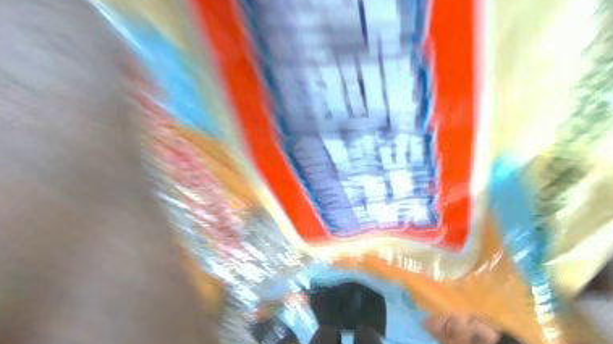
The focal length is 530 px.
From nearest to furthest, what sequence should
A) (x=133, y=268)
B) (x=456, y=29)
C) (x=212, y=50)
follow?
1. (x=456, y=29)
2. (x=212, y=50)
3. (x=133, y=268)

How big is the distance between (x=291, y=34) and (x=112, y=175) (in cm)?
9.9

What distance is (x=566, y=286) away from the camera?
0.537 feet

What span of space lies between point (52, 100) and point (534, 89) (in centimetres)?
15.0

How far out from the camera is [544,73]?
12.4cm

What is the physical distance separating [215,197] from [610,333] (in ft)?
0.472

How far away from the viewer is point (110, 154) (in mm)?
188

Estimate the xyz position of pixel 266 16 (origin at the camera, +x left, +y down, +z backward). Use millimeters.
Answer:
(10, -38, -130)

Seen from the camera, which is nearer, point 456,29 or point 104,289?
point 456,29

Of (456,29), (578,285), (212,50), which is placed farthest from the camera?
(578,285)

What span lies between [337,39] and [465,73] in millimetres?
32

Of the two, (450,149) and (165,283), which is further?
(165,283)

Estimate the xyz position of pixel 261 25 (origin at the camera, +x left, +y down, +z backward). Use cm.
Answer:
(1.1, -3.7, -13.1)

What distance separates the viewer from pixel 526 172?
14.0cm

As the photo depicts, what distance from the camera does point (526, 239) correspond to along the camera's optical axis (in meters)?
0.152

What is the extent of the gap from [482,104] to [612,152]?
39mm

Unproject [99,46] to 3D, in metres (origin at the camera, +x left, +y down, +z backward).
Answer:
(0.061, -0.038, -0.160)

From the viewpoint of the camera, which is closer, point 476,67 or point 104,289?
point 476,67

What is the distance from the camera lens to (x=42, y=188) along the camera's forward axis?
0.211 meters

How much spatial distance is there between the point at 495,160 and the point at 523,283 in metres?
0.047

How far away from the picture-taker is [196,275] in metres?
0.221

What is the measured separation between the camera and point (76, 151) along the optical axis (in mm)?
192

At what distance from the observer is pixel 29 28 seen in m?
0.163
